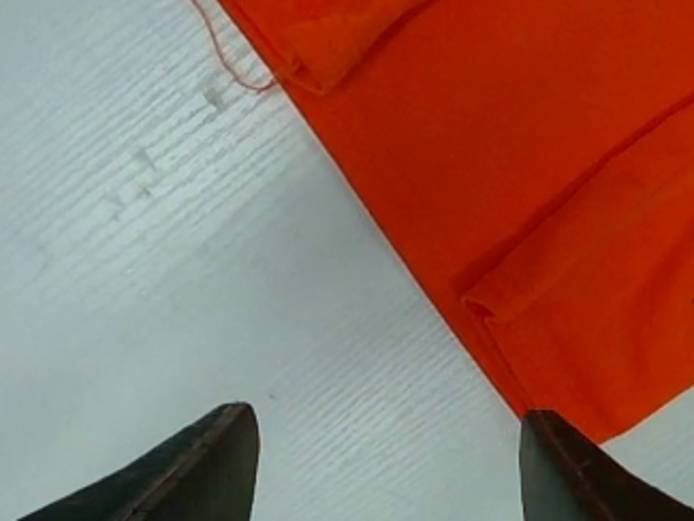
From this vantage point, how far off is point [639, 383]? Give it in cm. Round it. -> 29 centimeters
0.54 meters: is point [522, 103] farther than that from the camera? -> No
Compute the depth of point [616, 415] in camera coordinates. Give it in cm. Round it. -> 29 centimeters
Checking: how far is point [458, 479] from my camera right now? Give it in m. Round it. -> 0.30 meters
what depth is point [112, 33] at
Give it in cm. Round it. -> 27 centimeters
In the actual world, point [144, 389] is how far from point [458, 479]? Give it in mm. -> 117 millimeters
